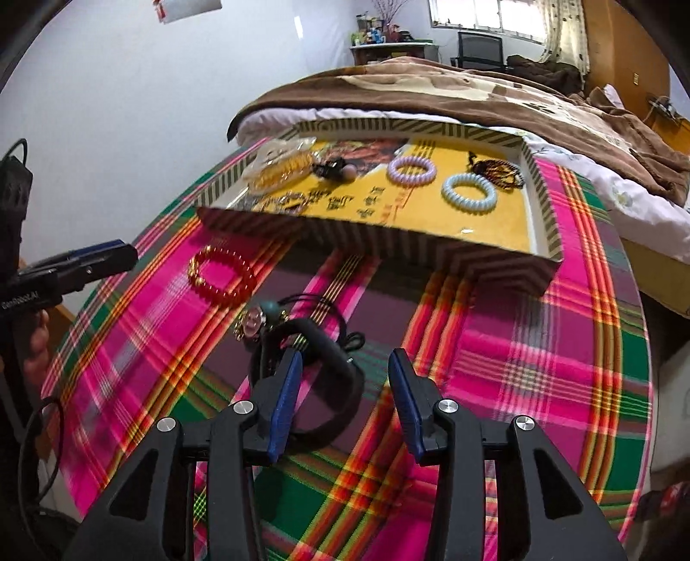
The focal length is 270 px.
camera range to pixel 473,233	18.5 centimeters
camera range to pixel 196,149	114.8 centimeters
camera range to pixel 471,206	19.6 centimeters
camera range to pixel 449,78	73.9 centimeters
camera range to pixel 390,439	11.3 centimeters
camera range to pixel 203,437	6.5 centimeters
